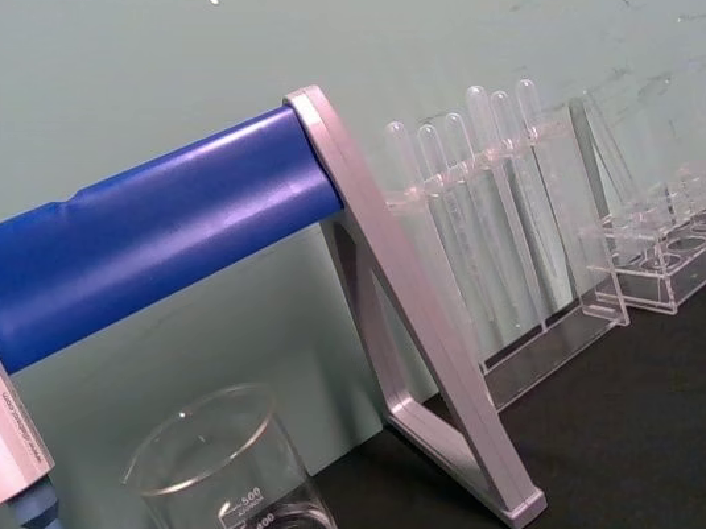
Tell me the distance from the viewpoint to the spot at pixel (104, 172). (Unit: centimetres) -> Approx. 38.4 cm.
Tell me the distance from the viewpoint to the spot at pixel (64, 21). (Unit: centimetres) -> Approx. 35.7 cm.
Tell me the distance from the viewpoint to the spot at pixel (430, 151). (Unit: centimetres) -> Approx. 43.0 cm.
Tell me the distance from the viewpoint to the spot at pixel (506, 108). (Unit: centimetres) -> Approx. 45.1 cm.
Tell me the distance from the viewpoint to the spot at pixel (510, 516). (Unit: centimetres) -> Approx. 32.1 cm.
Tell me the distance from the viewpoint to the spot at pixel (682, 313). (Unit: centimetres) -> Approx. 44.2 cm.
